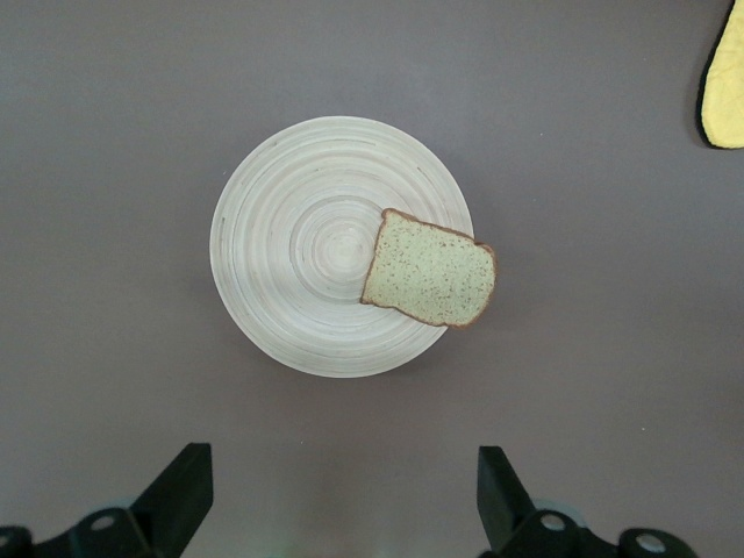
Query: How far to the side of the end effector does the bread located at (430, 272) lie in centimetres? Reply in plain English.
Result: It's 7.1cm to the right.
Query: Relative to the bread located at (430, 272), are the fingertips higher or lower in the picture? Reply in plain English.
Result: The fingertips are lower in the picture.
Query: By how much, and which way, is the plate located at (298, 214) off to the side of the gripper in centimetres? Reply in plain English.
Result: Something like 8.1cm to the left.
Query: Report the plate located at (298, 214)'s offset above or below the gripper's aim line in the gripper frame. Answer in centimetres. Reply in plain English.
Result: Move the gripper 11.1cm up.
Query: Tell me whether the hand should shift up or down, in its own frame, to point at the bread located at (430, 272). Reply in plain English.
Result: Move the gripper up.
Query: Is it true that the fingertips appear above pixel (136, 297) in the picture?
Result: No.
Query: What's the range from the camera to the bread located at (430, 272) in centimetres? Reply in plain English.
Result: Somewhere near 50.7cm.
